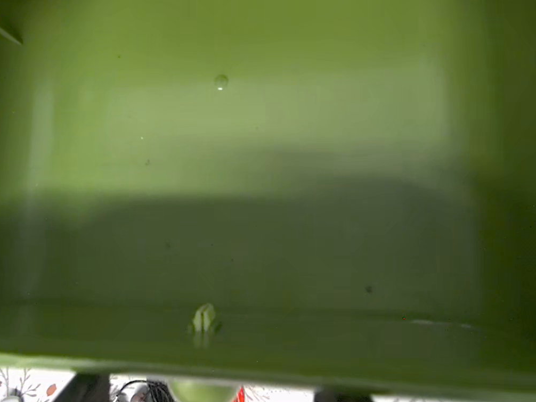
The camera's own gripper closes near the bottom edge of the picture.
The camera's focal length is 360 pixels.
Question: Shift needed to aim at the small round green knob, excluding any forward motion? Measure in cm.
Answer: left: 0.5 and down: 1.0

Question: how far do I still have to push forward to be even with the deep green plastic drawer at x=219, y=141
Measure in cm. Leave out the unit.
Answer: 6.9

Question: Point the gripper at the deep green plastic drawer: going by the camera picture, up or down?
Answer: up

